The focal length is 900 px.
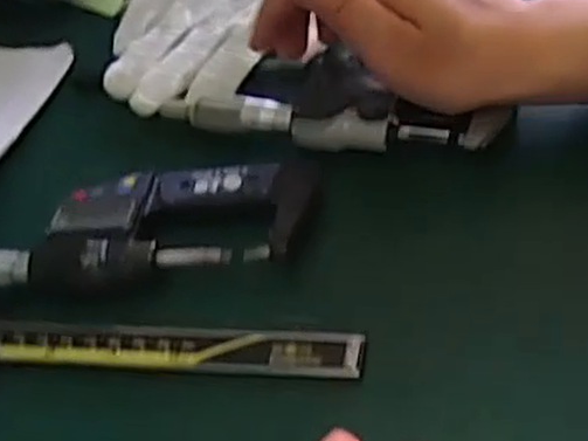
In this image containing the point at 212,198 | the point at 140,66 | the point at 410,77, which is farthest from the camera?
the point at 140,66

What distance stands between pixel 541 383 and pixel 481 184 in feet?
0.28

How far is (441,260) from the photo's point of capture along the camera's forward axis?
375 millimetres

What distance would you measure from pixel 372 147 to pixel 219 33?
0.11 metres

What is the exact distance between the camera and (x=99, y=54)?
1.543 ft

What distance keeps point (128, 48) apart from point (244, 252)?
0.504 ft

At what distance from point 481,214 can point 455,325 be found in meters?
0.05

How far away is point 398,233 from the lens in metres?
0.38

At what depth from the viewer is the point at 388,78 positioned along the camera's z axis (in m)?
0.35

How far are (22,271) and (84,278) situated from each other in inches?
1.10

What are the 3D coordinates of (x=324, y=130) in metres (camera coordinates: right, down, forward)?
(0.013, -0.039, 0.384)

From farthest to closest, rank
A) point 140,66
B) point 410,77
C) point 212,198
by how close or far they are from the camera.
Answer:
point 140,66 > point 212,198 > point 410,77

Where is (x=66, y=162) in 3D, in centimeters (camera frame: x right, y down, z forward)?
(-10.8, -2.8, 44.4)

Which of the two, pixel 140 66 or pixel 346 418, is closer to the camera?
pixel 346 418

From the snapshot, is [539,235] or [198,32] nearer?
[539,235]

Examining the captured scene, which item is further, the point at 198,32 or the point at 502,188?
the point at 198,32

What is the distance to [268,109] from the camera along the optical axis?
1.317 ft

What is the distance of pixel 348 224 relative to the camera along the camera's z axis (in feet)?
1.25

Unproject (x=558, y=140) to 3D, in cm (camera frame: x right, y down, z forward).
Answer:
(11.2, -3.4, 37.0)

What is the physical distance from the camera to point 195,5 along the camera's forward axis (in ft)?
1.52

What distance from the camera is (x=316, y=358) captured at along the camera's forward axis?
32.7cm

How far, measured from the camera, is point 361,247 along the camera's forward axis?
1.242ft

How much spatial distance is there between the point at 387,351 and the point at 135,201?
0.12 m
